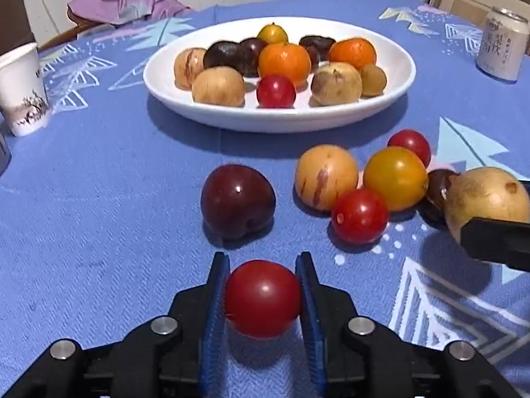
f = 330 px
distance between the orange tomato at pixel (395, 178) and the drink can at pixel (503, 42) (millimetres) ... 319
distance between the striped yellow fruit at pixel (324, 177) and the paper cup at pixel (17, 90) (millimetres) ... 304
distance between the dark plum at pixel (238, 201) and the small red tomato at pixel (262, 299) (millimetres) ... 73
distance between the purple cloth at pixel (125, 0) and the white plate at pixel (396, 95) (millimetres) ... 1049
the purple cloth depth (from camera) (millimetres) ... 936
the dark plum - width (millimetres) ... 40
